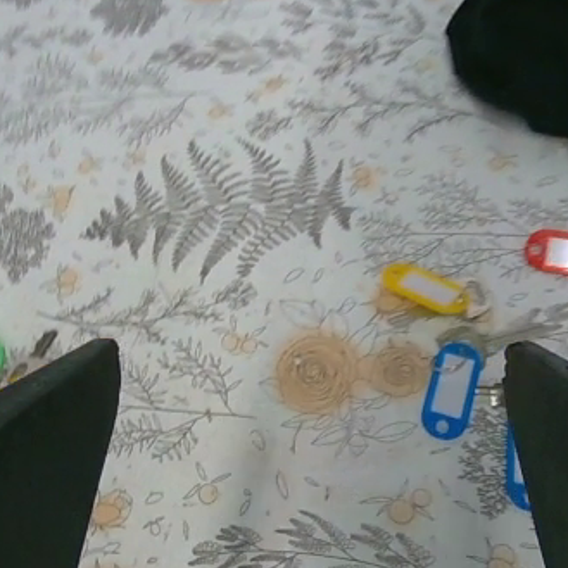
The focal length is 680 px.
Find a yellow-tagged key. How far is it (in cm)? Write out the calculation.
Pixel: (413, 284)
Opposite edges: (384, 272), (467, 306)
Size in pixels = √((467 - 384)² + (306 - 272)²) = 90 px
Real size ≈ 4.6 cm
Distance = focal length × real size / size in pixels = 680 × 4.6 / 90 = 34.8 cm
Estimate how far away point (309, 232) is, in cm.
37.5
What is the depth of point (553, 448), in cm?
12.0
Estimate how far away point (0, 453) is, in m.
0.094
